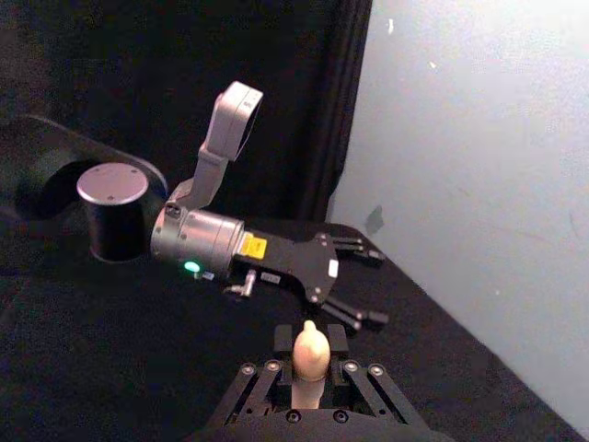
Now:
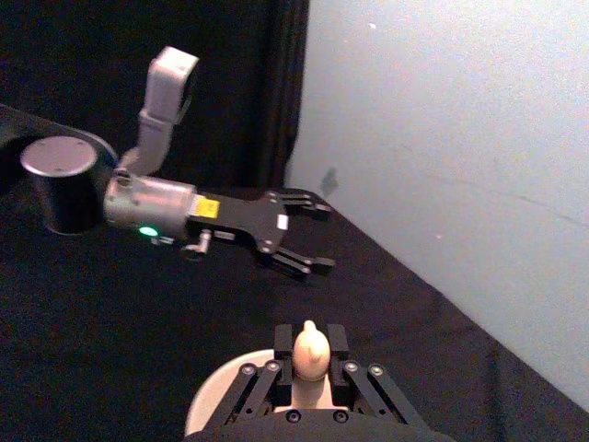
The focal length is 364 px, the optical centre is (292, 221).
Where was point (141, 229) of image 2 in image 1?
[185, 264]
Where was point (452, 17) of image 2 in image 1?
[524, 59]
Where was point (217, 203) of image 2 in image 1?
[265, 242]
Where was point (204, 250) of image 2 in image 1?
[249, 293]
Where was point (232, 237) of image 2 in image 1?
[278, 280]
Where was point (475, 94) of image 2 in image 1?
[548, 141]
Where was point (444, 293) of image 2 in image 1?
[500, 356]
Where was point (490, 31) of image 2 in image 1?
[570, 76]
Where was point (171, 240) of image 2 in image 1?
[214, 276]
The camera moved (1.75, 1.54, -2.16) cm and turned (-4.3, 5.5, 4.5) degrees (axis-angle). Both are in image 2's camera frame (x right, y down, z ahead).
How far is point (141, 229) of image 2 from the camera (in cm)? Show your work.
In image 1: (185, 264)
Lens distortion: small
Corrected for the turn = (185, 264) rotated by (4.3, -5.5, -4.5) degrees = (150, 247)
Shift in y = 247 - 229 = 18 px
Pixels from centre = 247 - 221 = 26 px
Depth = (focal length * move down - pixels from centre * move ahead) / shift = (364 * 1.54 - 26 * (-2.16)) / 18 = (560.56 - (-56.16)) / 18 = 616.72 / 18 = 34.3 cm
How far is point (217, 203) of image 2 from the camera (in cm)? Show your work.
In image 1: (265, 242)
Lens distortion: small
Corrected for the turn = (265, 242) rotated by (4.3, -5.5, -4.5) degrees = (230, 218)
Shift in y = 218 - 203 = 15 px
Pixels from centre = 218 - 221 = -3 px
Depth = (focal length * move down - pixels from centre * move ahead) / shift = (364 * 1.54 - (-3) * (-2.16)) / 15 = (560.56 - 6.48) / 15 = 554.08 / 15 = 36.9 cm
